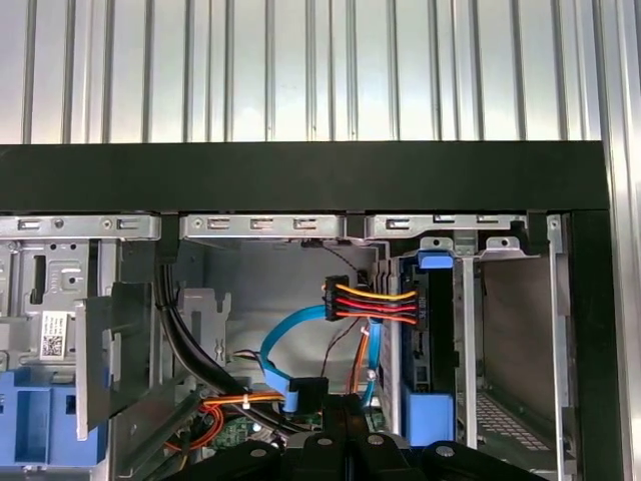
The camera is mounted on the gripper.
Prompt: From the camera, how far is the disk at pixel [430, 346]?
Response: 21.1 cm

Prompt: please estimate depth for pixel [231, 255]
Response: 37.1 cm

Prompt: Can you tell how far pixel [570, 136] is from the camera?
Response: 37.5 cm

